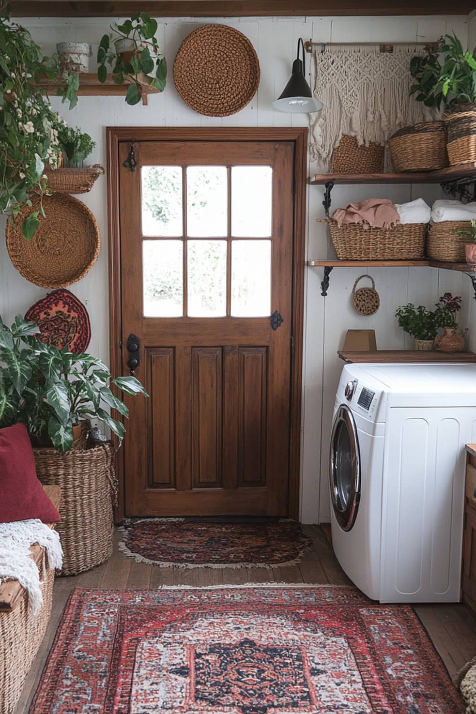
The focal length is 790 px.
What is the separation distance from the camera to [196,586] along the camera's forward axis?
3342 millimetres

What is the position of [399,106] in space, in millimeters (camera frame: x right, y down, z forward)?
(786, -1216, 3909)

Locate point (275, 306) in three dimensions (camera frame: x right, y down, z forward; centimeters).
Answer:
(19, -26, 406)

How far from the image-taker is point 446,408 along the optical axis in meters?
3.02

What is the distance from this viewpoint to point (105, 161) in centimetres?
391

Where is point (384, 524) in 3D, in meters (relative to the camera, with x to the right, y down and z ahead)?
(0.57, 0.65, 3.08)

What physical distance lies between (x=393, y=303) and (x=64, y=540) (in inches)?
78.2

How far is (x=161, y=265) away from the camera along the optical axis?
402cm

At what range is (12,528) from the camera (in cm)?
270

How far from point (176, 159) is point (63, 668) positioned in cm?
244

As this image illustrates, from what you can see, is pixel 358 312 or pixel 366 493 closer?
pixel 366 493

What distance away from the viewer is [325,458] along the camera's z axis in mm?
4119

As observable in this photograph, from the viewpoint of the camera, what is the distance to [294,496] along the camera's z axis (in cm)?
416

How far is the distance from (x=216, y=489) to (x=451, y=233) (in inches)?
68.8

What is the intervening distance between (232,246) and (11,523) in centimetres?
187

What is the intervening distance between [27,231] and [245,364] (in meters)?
1.41

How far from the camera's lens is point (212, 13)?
3.81 meters

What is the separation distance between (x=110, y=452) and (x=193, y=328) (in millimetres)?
826

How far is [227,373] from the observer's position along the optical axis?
4.09m

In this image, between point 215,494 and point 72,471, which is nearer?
point 72,471

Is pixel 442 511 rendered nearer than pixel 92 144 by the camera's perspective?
Yes
